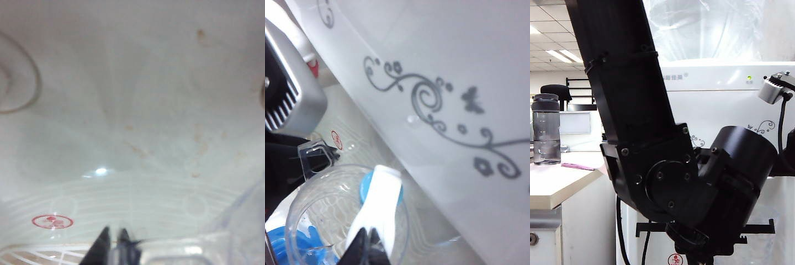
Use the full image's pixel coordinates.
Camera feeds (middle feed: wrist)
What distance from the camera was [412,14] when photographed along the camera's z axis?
0.073 meters

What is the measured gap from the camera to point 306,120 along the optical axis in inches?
4.40

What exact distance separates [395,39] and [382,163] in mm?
154

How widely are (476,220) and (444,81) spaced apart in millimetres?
49

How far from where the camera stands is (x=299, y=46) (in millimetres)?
162

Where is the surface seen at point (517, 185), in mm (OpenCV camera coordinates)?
(32, 14, 69)

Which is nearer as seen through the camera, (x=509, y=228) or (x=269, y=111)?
(x=509, y=228)

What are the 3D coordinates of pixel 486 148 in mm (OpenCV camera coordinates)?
(25, 5, 72)

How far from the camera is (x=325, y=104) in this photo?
0.119m

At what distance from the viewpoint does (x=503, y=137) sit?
0.066 metres

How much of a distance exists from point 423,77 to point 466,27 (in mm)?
22

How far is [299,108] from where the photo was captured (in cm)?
10.3

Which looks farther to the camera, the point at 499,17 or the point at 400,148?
the point at 400,148

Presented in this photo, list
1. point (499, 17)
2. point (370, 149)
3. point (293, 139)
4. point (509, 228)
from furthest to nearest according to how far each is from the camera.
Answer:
1. point (370, 149)
2. point (293, 139)
3. point (509, 228)
4. point (499, 17)

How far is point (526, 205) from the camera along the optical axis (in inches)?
2.73

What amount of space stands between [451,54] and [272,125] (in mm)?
77

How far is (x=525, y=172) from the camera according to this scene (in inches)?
2.58
